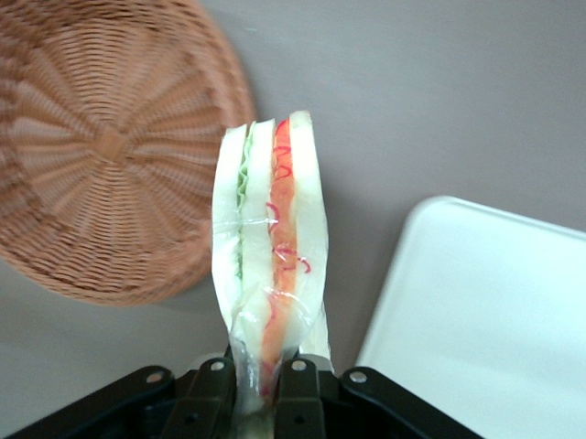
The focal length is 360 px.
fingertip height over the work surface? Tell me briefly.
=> The fingertips are 19.4cm off the work surface.
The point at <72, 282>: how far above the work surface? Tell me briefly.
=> Measured up from the work surface, the point at <72, 282> is at 4.8cm.
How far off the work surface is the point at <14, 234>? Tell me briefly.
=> The point at <14, 234> is 4.1cm above the work surface.
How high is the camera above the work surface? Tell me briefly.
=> The lens's height over the work surface is 33.8cm.
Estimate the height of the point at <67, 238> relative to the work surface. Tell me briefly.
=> Relative to the work surface, the height of the point at <67, 238> is 1.8cm.
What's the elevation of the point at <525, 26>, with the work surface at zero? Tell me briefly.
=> Measured up from the work surface, the point at <525, 26> is at 0.0cm.
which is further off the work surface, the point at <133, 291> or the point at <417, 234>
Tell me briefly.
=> Of the point at <133, 291> and the point at <417, 234>, the point at <133, 291> is higher.
